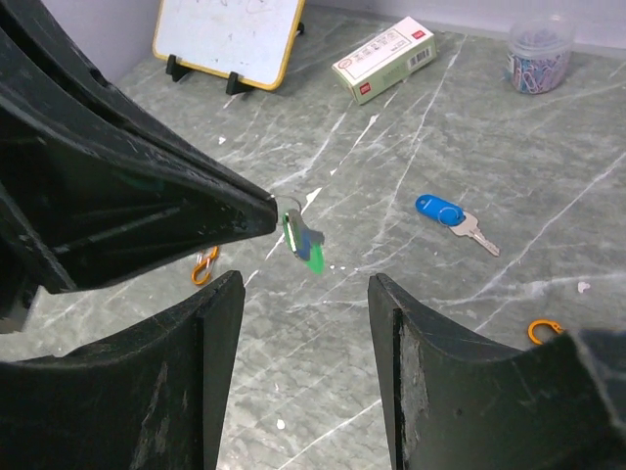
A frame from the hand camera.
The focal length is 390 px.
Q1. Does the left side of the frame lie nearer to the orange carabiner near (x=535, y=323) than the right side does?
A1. no

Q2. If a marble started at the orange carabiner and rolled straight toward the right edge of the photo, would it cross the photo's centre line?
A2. no

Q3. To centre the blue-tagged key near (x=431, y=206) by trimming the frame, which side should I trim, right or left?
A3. left

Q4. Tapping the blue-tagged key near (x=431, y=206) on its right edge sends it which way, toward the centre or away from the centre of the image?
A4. toward the centre

